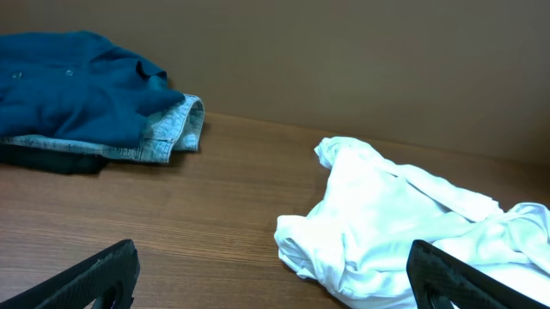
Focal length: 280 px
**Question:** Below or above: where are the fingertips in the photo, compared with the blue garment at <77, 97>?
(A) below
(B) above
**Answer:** (A) below

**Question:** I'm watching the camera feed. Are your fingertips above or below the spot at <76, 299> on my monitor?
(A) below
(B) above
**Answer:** (B) above

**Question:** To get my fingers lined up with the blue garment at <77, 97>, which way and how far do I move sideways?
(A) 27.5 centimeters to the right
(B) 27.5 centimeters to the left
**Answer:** (B) 27.5 centimeters to the left

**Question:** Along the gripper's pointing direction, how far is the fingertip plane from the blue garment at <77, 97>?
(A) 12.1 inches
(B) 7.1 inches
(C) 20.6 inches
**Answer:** (A) 12.1 inches

